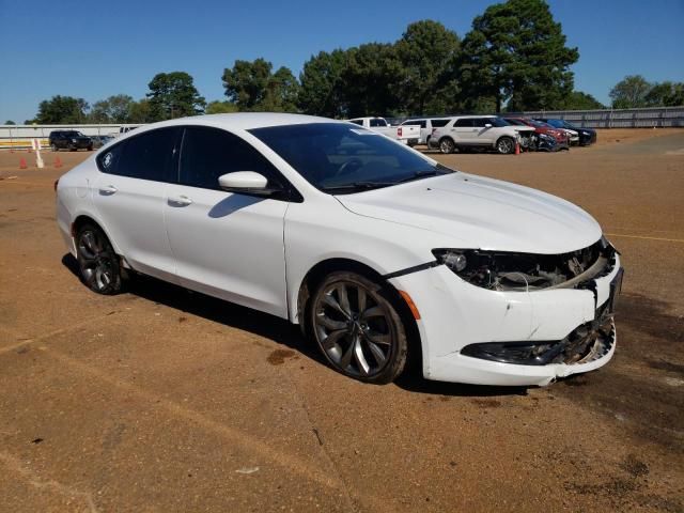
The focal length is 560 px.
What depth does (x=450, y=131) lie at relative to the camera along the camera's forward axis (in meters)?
26.3

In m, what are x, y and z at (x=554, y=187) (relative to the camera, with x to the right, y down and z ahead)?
(4.40, -1.43, 11.62)

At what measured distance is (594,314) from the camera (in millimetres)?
3062

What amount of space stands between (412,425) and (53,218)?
858 cm

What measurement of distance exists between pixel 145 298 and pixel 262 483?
3.07 meters

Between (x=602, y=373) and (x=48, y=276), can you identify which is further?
(x=48, y=276)

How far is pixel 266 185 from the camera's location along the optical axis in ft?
11.9

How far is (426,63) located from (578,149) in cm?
4631

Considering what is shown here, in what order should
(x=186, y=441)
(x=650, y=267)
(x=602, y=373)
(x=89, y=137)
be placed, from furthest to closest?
(x=89, y=137), (x=650, y=267), (x=602, y=373), (x=186, y=441)

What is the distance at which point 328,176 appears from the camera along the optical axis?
370 centimetres

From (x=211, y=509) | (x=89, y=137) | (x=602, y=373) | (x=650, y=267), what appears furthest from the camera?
(x=89, y=137)

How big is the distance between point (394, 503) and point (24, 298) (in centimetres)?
434

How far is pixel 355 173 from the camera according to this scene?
3.87 m

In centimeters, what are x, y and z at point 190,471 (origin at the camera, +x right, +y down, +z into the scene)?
(-71, 100, 261)

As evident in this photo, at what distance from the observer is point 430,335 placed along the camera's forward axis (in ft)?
9.88

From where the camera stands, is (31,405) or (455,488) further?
(31,405)

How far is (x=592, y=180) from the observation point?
12.9 meters

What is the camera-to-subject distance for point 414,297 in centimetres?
301

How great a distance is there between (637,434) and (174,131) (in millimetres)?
3771

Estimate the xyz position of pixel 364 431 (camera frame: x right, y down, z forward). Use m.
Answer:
(0.12, 0.91, 2.90)

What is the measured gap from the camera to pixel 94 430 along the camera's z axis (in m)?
2.97

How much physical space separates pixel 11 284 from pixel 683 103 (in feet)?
250
